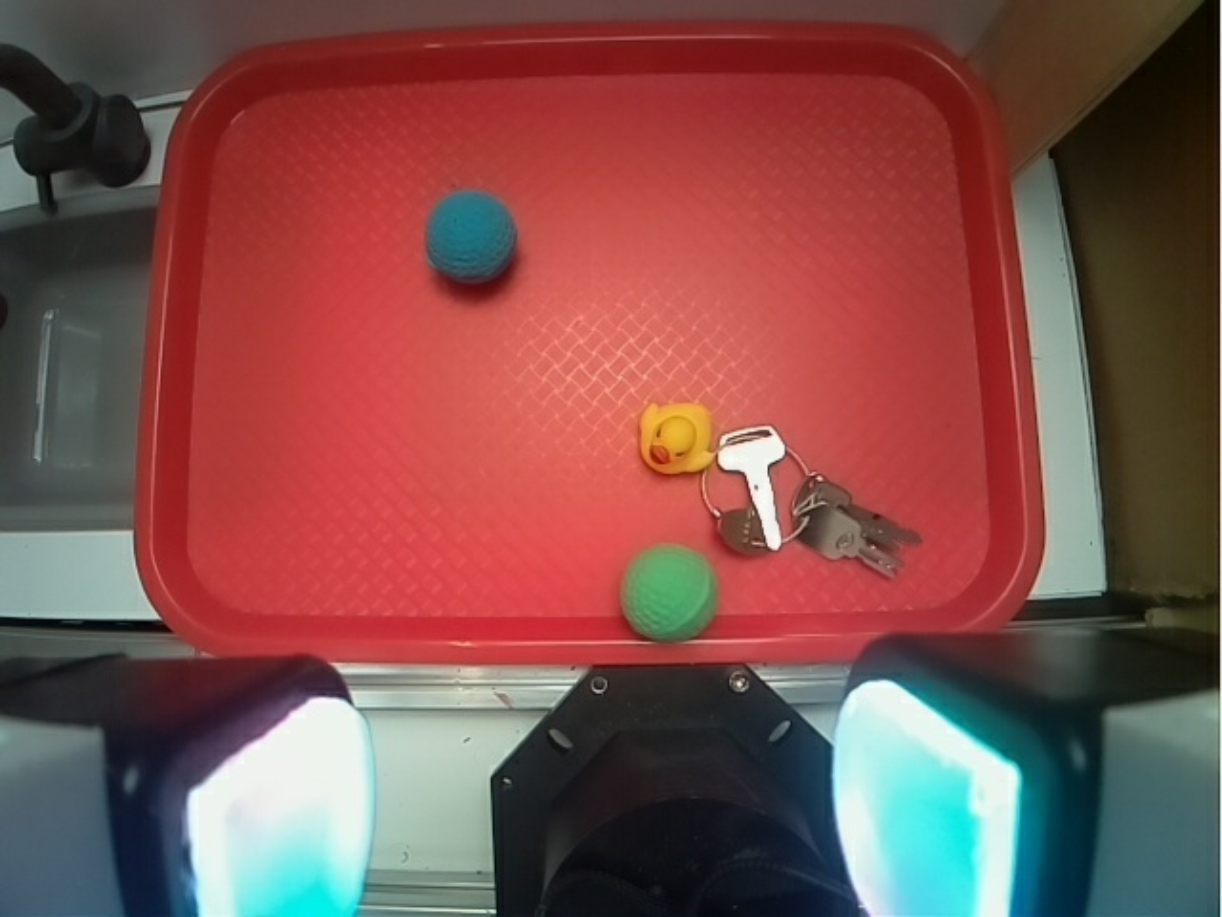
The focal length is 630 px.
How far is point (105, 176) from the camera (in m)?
0.311
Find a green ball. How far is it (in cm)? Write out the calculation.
Pixel: (667, 591)
Edges: (621, 593), (716, 593)
Span in the image = 716 - 621 = 95 px
True span ≈ 4.0 cm
Distance = focal length × true span / span in the image = 630 × 4.0 / 95 = 26.5 cm
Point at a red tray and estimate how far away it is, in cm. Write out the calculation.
Pixel: (382, 554)
Edges: (147, 344), (1026, 344)
Span in the image = 1026 - 147 = 879 px
True span ≈ 41.0 cm
Distance = focal length × true span / span in the image = 630 × 41.0 / 879 = 29.4 cm
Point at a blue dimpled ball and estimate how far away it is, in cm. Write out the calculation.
Pixel: (472, 235)
Edges: (471, 191), (471, 283)
Span in the image = 283 - 191 = 92 px
True span ≈ 4.0 cm
Distance = focal length × true span / span in the image = 630 × 4.0 / 92 = 27.4 cm
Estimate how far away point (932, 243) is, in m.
0.294
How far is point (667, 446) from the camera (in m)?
0.268
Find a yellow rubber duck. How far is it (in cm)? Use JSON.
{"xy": [673, 440], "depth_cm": 26.8}
